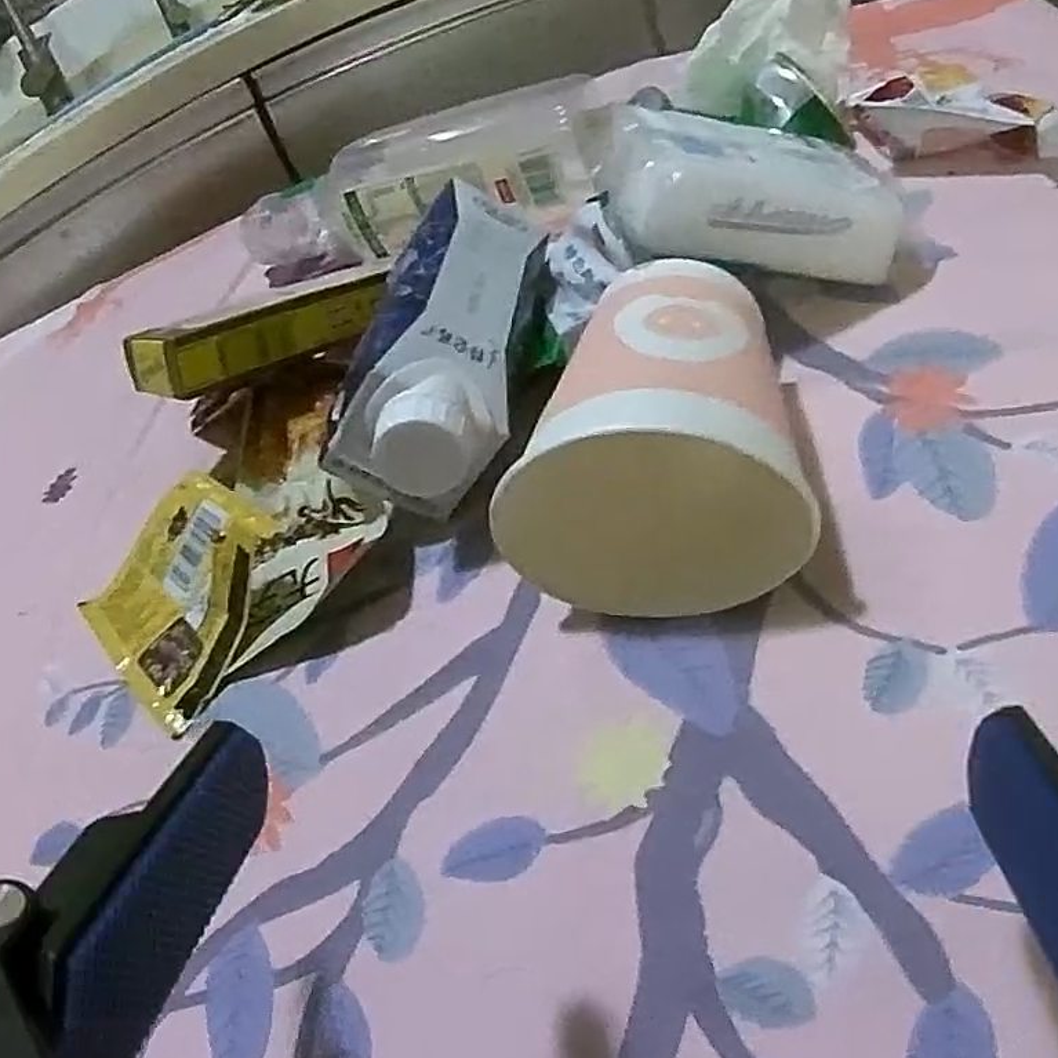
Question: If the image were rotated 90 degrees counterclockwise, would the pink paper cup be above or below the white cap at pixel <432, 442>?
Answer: above

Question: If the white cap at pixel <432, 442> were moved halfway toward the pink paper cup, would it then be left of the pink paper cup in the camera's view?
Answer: yes

